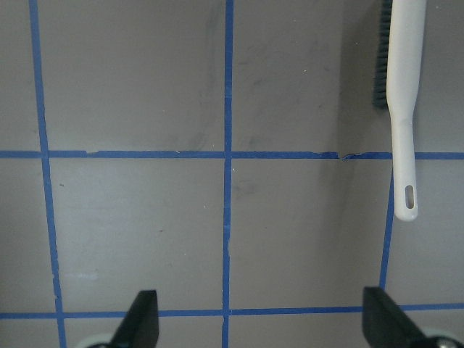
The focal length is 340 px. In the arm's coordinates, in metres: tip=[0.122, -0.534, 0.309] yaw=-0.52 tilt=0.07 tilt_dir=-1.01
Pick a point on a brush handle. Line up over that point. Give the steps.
Brush handle: at (408, 12)
Going straight down, the gripper lands at: (230, 186)
Offset right in the image: about 0.209 m
Offset up in the image: about 0.207 m
Image right, in the arm's axes = (cos(yaw), sin(yaw)) = (cos(-0.52), sin(-0.52)) = (0.868, -0.497)
Image up, in the arm's axes = (-sin(yaw), cos(yaw)) = (0.497, 0.868)
Move = offset right * image right + offset up * image up = 0.209 * (0.868, -0.497) + 0.207 * (0.497, 0.868) = (0.284, 0.076) m
New position = tip + move = (0.122, -0.534) + (0.284, 0.076) = (0.406, -0.458) m
Distance to move = sqrt(0.284^2 + 0.076^2) = 0.294 m
Lined up before moving (within 0.02 m)? 0.294 >= 0.02, so no
